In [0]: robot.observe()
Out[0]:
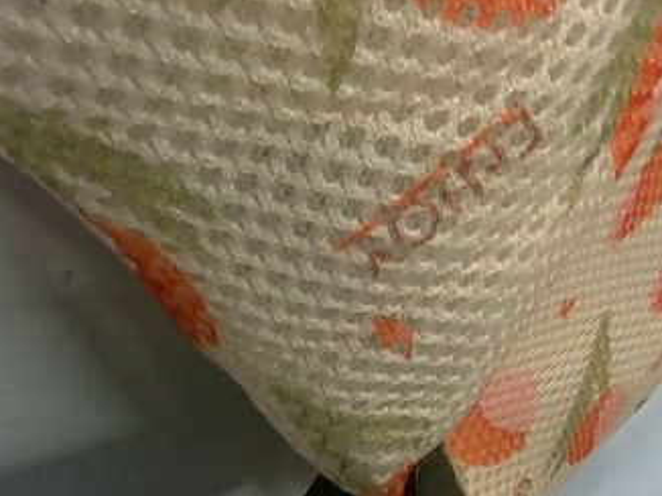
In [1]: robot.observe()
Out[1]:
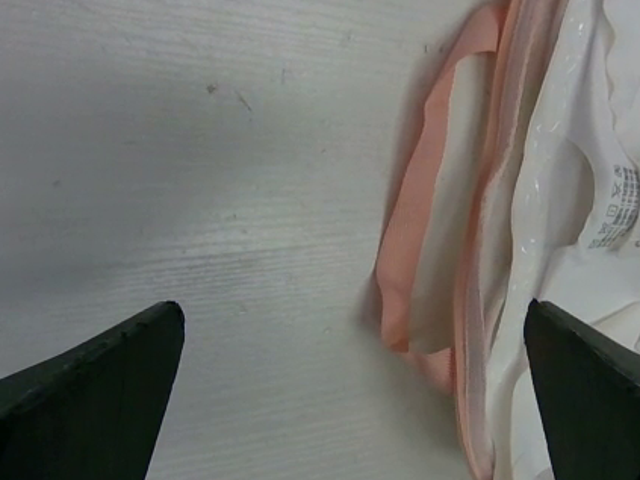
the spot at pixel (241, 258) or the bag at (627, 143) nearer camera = the spot at pixel (241, 258)
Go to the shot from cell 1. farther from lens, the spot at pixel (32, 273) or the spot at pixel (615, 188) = the spot at pixel (615, 188)
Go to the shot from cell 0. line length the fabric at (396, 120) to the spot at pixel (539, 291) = 0.046m
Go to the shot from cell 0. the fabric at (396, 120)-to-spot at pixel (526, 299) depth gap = 0.027m
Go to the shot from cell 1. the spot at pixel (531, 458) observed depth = 0.253m
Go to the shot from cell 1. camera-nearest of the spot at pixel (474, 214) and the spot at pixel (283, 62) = the spot at pixel (283, 62)
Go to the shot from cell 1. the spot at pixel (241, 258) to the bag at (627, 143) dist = 0.179m
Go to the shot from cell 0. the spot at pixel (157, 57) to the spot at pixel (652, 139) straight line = 0.086m
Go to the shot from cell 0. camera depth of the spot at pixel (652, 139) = 0.128m
